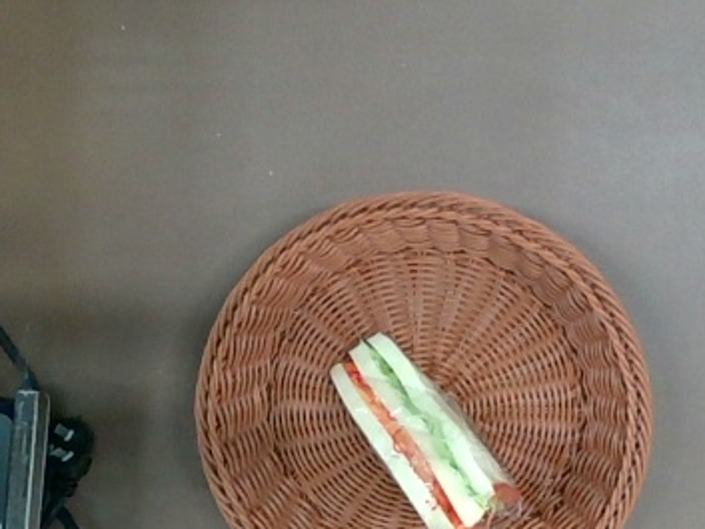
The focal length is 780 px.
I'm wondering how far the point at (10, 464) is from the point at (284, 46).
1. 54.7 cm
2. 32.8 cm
2. 32.8 cm
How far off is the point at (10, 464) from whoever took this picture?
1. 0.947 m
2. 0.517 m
2. 0.517 m
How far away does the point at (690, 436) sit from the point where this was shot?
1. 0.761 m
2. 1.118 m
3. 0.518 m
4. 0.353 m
3. 0.518 m
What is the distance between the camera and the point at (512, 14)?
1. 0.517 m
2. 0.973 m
1. 0.517 m
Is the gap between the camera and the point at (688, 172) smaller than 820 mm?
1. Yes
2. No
1. Yes
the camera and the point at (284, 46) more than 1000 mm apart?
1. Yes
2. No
2. No
